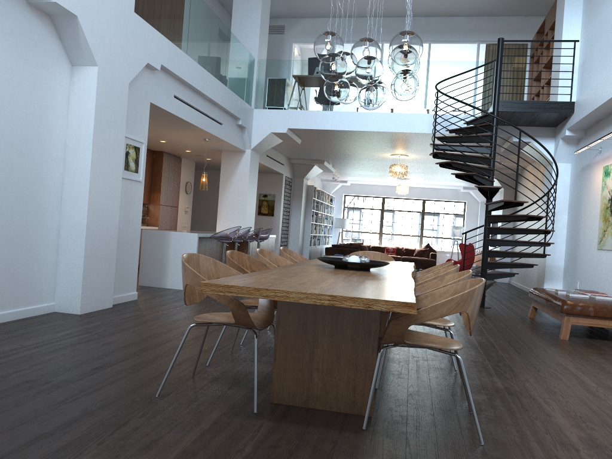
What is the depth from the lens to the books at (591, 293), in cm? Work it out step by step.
Opposite edges: (578, 291), (608, 294)
Actual size across the view ≈ 39.2 cm
Apparent size = √((608 - 578)² + (294 - 291)²) = 30 px
Focal length ≈ 530 px
Distance from the camera = focal length × actual size / apparent size = 530 × 39.2 / 30 = 692.5 cm
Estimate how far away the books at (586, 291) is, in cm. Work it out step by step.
Opposite edges: (575, 290), (601, 293)
Actual size across the view ≈ 36.3 cm
Apparent size = √((601 - 575)² + (293 - 290)²) = 26 px
Distance from the camera = focal length × actual size / apparent size = 530 × 36.3 / 26 = 740.0 cm
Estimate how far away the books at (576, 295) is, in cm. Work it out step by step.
Opposite edges: (566, 294), (589, 296)
Actual size across the view ≈ 29.1 cm
Apparent size = √((589 - 566)² + (296 - 294)²) = 23 px
Distance from the camera = focal length × actual size / apparent size = 530 × 29.1 / 23 = 670.6 cm
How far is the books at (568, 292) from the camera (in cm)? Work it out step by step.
Opposite edges: (556, 291), (579, 292)
Actual size across the view ≈ 31.0 cm
Apparent size = √((579 - 556)² + (292 - 291)²) = 23 px
Distance from the camera = focal length × actual size / apparent size = 530 × 31.0 / 23 = 714.3 cm
